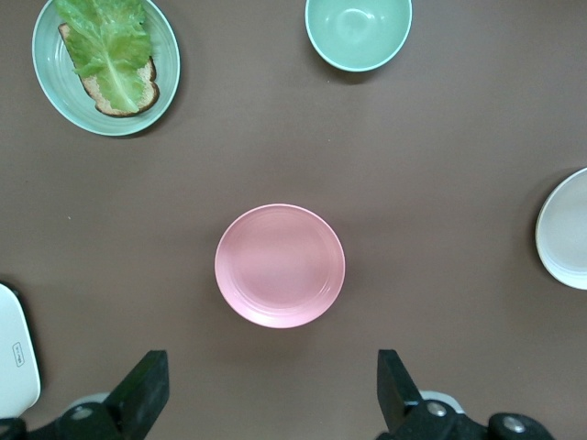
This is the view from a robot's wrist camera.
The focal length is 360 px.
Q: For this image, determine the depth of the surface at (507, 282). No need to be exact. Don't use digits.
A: five hundred seventy millimetres
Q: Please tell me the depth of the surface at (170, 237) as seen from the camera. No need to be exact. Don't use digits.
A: five hundred fifty-six millimetres
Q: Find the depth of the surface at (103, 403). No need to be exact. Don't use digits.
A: one hundred fourteen millimetres
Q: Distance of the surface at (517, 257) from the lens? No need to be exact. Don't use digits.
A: five hundred sixty-one millimetres
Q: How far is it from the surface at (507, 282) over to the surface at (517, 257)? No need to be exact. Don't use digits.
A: forty-five millimetres
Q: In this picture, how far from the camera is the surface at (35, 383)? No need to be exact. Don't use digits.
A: five hundred seventy-nine millimetres
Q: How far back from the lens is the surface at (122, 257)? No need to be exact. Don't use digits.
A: five hundred sixty-two millimetres
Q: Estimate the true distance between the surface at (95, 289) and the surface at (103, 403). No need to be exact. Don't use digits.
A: five hundred thirty-one millimetres
